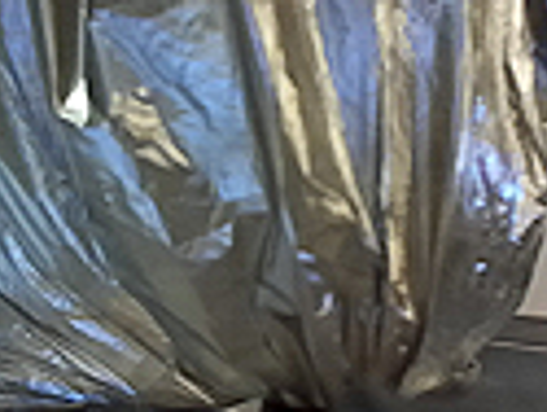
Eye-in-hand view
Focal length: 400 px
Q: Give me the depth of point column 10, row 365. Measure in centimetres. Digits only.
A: 16.4
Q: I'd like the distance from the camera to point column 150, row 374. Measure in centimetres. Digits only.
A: 15.1
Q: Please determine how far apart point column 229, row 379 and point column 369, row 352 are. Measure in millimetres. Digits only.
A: 52
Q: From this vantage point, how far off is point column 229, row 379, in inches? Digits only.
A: 5.8
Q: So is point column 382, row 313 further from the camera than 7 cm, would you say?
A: Yep.
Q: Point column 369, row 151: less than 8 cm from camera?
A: Nope.
